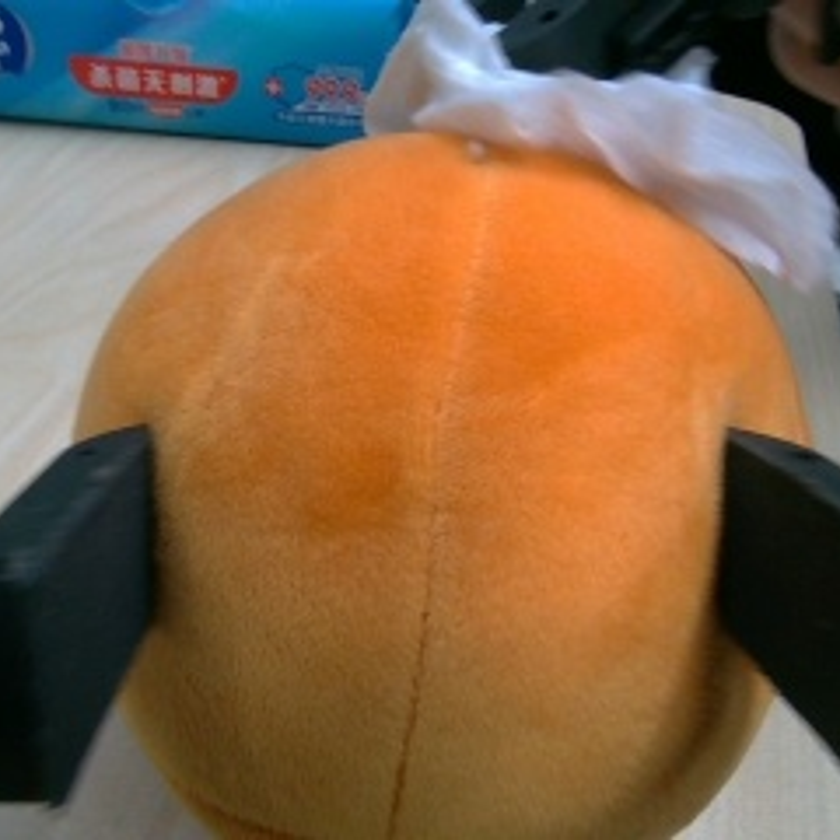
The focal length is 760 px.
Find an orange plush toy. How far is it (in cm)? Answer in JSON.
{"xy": [439, 358], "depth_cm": 8.2}
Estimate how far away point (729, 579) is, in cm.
8.6
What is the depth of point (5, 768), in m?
0.06
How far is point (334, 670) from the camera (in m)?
0.08
